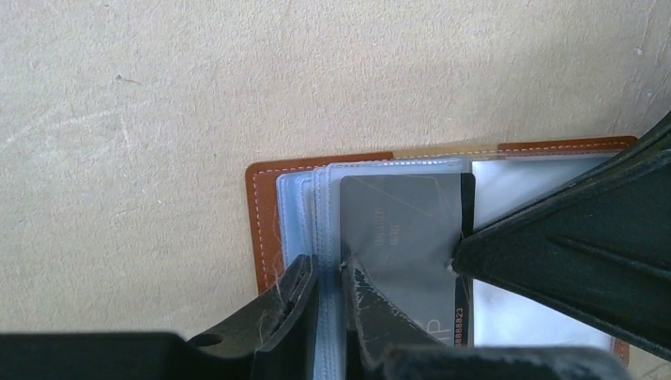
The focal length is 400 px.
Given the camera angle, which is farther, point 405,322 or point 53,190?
point 53,190

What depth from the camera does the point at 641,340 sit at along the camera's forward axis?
120 millimetres

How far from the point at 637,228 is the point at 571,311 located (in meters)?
0.034

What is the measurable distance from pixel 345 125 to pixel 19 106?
113 mm

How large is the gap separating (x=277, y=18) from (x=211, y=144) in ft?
0.170

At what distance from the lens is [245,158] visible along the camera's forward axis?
15.4 centimetres

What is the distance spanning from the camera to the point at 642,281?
0.124 m

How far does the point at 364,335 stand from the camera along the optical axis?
7.4 cm

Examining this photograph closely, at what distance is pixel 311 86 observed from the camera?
0.504 feet

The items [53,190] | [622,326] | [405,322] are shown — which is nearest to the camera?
[405,322]

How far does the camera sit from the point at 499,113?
0.166m

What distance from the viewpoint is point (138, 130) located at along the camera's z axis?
0.147 metres

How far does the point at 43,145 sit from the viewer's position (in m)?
0.144

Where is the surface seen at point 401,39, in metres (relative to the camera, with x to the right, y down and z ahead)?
(0.026, -0.058, 0.156)

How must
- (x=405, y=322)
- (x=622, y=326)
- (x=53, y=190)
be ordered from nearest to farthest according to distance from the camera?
(x=405, y=322) → (x=622, y=326) → (x=53, y=190)

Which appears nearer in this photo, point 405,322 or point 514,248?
point 405,322

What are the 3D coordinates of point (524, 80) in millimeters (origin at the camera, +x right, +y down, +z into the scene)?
(79, -46, 165)

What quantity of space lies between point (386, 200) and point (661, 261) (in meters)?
0.091

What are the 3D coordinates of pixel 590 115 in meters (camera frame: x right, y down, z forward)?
(0.112, -0.033, 0.172)

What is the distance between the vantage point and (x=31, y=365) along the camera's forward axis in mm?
32

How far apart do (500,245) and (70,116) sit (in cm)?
16.0

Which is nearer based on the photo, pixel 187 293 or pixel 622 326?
pixel 622 326

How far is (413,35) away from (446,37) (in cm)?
1.4
